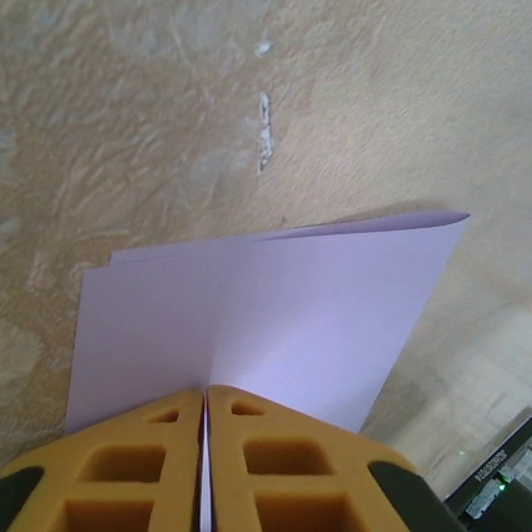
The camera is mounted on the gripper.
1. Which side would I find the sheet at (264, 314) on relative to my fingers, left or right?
Easy: right.
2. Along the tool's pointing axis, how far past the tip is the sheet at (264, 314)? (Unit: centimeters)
The sheet at (264, 314): 0.6cm.
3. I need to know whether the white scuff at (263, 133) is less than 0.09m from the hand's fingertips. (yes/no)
yes
